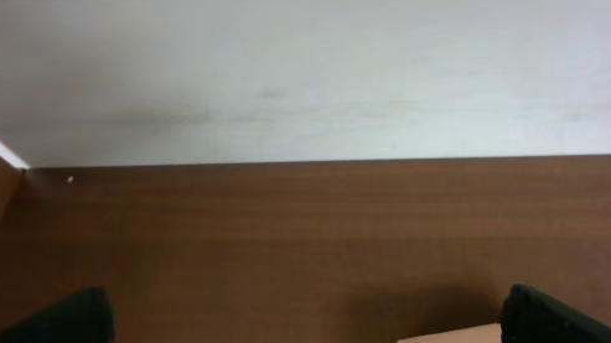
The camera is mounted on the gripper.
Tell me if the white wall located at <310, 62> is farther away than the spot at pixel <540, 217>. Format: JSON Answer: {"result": false}
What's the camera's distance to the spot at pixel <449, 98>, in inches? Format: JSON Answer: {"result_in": 22.8}
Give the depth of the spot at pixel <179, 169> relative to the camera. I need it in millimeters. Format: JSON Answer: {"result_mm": 756}
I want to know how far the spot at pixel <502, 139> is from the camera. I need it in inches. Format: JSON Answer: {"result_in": 25.6}
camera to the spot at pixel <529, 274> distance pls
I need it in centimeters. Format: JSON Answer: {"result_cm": 57.3}
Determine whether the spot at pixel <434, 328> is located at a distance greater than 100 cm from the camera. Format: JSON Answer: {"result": false}
